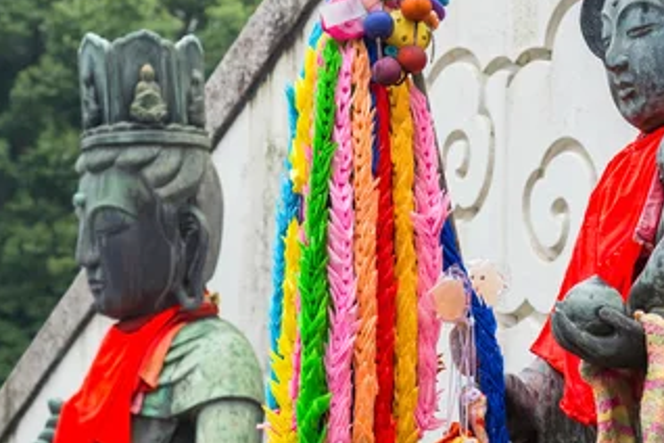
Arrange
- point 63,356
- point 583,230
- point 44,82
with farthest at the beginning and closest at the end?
point 44,82
point 63,356
point 583,230

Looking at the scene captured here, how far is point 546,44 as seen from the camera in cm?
665

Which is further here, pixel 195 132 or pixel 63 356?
pixel 63 356

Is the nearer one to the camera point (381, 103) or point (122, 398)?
point (381, 103)

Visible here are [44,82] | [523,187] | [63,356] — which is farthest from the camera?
[44,82]

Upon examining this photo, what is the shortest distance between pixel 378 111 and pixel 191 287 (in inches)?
110

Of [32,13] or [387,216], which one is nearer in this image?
[387,216]

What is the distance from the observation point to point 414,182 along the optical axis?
4.36m

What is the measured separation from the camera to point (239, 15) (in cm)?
1537

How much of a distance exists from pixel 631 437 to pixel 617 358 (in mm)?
192

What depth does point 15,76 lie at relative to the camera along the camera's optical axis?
1503 cm

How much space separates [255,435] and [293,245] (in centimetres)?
248

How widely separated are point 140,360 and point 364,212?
2705mm

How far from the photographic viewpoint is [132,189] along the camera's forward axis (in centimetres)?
697

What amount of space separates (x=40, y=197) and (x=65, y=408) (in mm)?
7770

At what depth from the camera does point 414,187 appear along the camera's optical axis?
4.36 meters

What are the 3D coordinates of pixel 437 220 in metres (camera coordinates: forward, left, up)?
(4.34, -0.19, 0.00)

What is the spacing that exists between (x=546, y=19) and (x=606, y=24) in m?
2.39

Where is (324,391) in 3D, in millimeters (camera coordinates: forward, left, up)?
(4190, 13, -293)

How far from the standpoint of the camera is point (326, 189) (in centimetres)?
431

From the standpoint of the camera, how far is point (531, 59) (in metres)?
6.74

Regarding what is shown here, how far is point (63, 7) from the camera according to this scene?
47.4ft

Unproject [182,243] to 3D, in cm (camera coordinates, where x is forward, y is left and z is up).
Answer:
(705, 43, -6)
